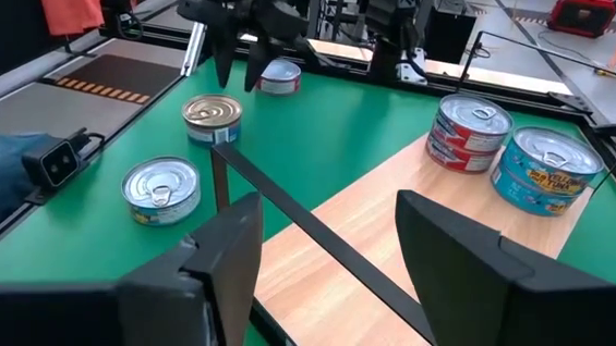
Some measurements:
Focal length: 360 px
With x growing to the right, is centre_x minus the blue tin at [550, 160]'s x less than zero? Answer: yes
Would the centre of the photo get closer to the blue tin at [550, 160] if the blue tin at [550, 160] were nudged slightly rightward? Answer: no
